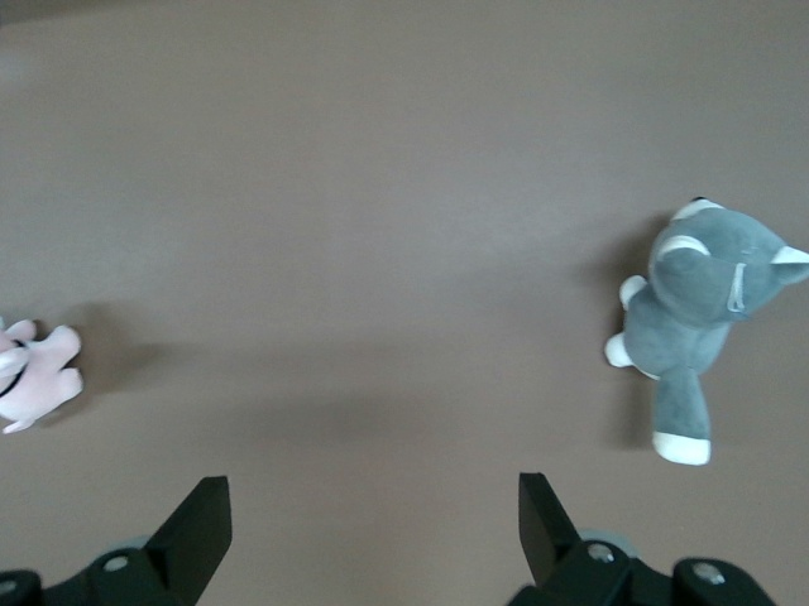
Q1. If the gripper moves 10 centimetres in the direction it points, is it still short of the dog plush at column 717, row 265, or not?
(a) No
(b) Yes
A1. b

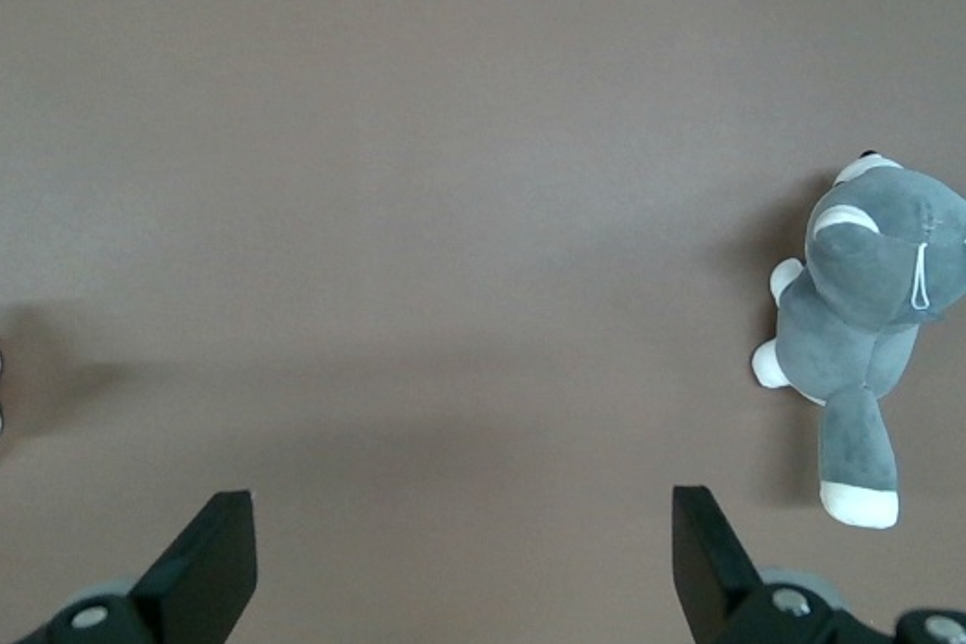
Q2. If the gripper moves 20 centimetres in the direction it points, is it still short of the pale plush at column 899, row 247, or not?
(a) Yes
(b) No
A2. a

